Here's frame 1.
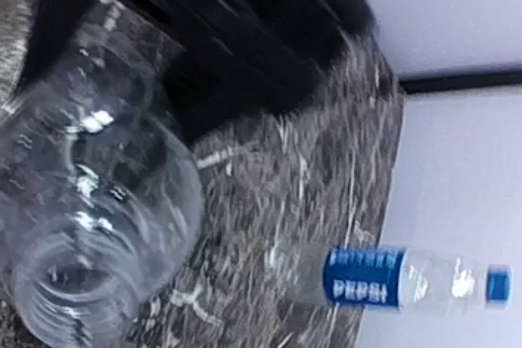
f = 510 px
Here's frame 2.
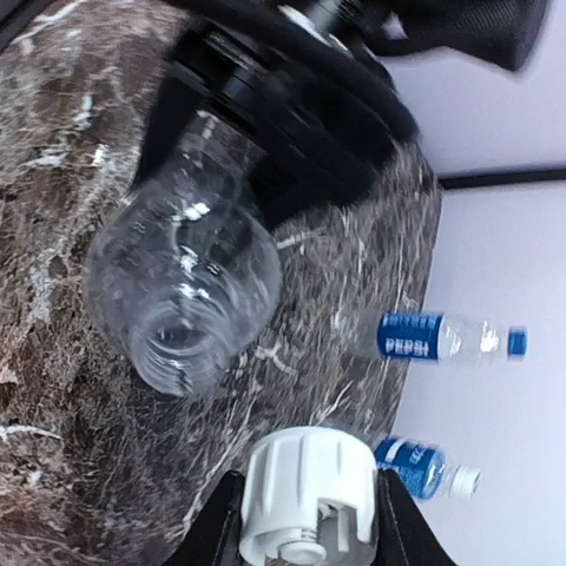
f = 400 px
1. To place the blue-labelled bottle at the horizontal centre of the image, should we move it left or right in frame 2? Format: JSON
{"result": "left"}
